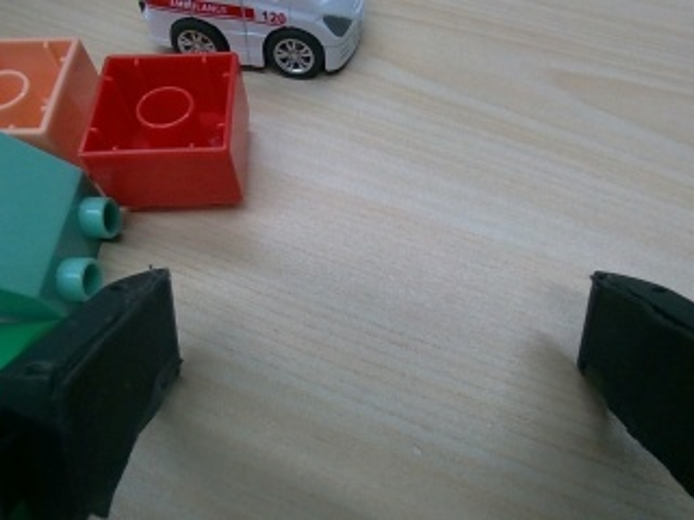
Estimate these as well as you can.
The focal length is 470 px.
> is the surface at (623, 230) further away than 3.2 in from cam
yes
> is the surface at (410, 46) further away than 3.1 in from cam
yes
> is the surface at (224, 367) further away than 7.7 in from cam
no
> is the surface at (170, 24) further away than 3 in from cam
yes
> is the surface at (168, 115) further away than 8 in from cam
no
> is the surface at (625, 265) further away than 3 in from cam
yes
